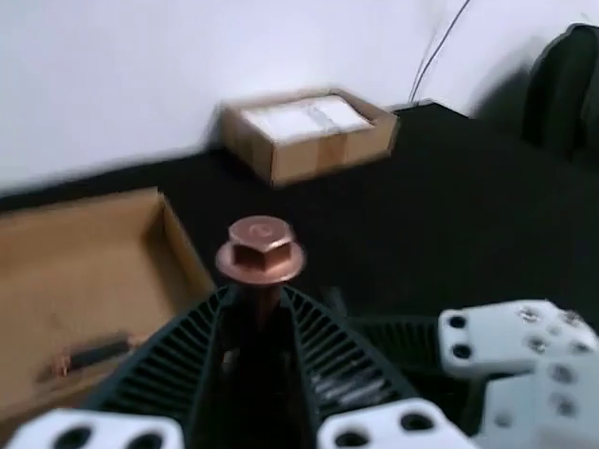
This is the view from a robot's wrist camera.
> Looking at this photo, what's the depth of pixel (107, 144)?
45.3 cm
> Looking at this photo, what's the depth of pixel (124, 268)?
32.8 cm
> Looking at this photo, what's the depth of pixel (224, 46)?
48.1 cm
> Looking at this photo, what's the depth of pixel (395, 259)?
39.2 cm
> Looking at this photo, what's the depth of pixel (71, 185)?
41.8 cm
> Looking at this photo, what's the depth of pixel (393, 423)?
7.5 cm
